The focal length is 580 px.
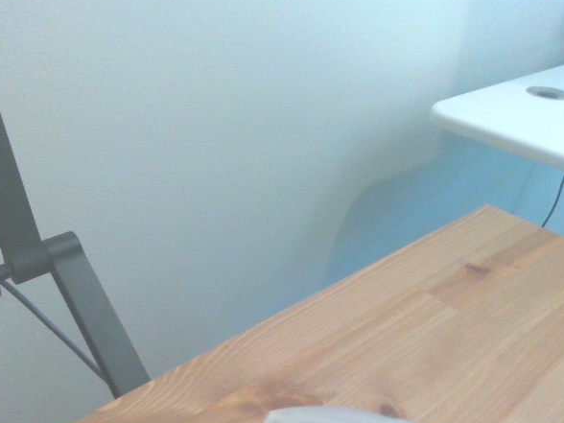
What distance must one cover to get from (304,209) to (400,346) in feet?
1.68

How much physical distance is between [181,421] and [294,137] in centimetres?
55.0

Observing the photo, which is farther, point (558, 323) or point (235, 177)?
point (235, 177)

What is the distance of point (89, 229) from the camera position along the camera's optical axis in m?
0.70

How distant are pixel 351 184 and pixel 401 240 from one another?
0.748 feet

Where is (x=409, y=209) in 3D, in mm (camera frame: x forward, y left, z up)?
(1110, -243, 4)

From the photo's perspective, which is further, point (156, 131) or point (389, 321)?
point (156, 131)

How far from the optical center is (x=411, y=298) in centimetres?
47.8

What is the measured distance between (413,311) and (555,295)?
0.423ft

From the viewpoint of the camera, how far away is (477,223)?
0.60 m

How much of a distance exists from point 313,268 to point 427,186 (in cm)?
29.1

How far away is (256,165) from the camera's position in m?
0.82

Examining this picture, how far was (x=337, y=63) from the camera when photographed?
2.743 ft

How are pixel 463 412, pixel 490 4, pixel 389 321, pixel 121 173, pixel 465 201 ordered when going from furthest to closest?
pixel 465 201 → pixel 490 4 → pixel 121 173 → pixel 389 321 → pixel 463 412

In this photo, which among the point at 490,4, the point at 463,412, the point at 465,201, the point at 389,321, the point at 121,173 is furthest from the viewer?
the point at 465,201

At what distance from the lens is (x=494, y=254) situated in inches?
21.44

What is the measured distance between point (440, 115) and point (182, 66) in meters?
0.40

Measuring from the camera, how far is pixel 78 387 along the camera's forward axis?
0.79 meters

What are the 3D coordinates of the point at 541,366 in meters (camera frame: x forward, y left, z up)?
(0.414, -0.184, -0.111)

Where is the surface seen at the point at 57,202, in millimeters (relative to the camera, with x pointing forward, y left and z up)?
(660, 254, 10)

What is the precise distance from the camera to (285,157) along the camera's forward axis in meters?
0.85

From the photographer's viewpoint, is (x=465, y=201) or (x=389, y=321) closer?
(x=389, y=321)

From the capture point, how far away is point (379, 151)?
979 mm
